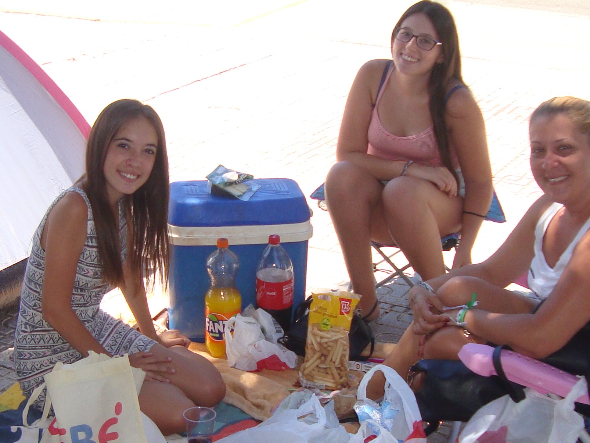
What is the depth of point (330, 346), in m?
3.824
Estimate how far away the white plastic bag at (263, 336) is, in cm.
395.1
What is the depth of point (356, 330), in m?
4.016
